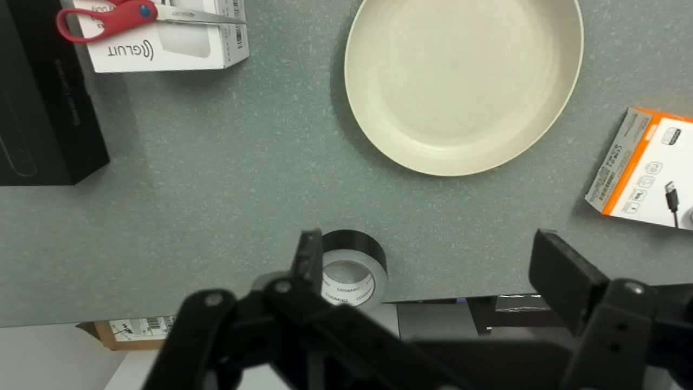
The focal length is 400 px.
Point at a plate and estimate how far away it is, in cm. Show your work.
Location: (461, 80)
Edge pixels: (345, 88), (574, 88)
Span in the image = 574 - 345 = 229 px
Physical span ≈ 24.9 cm
Depth = focal length × physical span / span in the image = 400 × 24.9 / 229 = 43.5 cm
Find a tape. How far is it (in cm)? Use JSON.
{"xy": [357, 242], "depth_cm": 53.8}
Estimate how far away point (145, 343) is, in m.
0.878
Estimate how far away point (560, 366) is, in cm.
8.6
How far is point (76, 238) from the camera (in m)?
0.590
